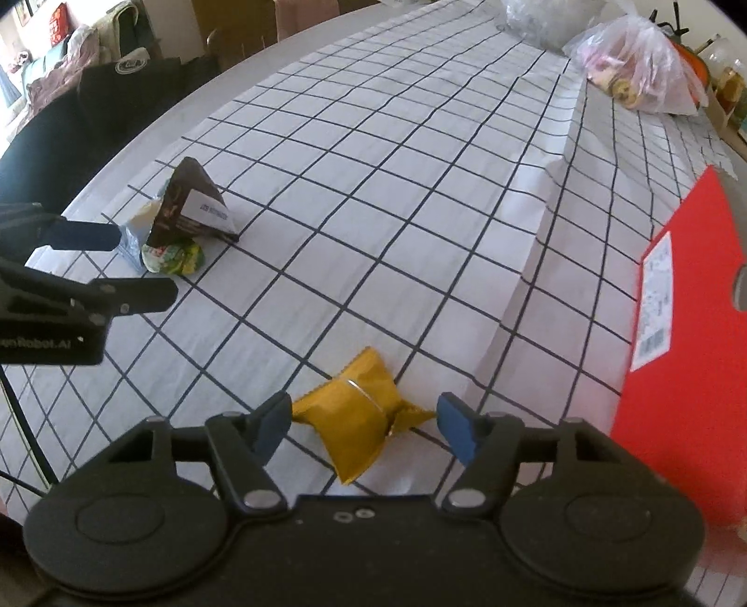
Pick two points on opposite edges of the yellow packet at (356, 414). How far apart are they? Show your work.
True size: about 4.3 cm
Endpoints: (322, 442), (395, 384)
Size in the image = sqrt((395 - 322)^2 + (442 - 384)^2) = 93 px
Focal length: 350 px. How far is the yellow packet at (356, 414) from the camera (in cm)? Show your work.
Distance = focal length * true size / size in the image = 350 * 4.3 / 93 = 16.2 cm
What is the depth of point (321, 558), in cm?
4.3
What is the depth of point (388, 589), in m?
0.037
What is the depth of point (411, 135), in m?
0.270
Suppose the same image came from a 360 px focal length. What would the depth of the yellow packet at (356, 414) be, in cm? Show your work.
Distance = focal length * true size / size in the image = 360 * 4.3 / 93 = 16.6 cm
